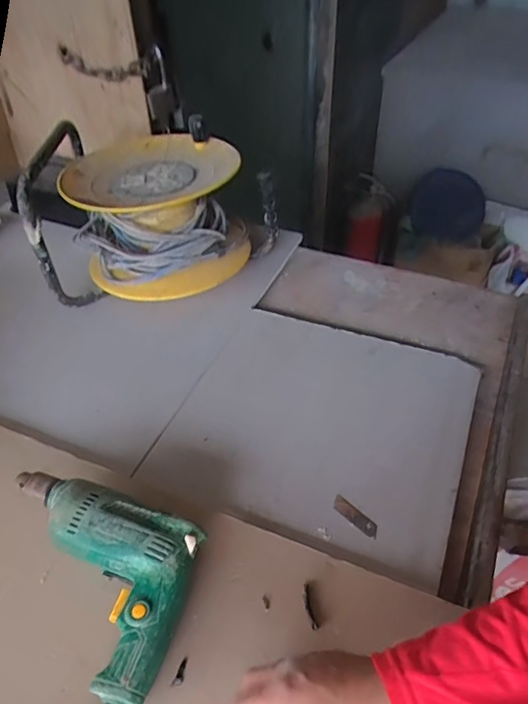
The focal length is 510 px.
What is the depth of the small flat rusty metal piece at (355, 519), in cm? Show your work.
Endpoints: (334, 500), (376, 534)
Physical size ~ 6.3 cm
Size in the image = sqrt((376 - 334)**2 + (534 - 500)**2) = 54 px
Depth = focal length * physical size / size in the image = 510 * 6.3 / 54 = 59.5 cm
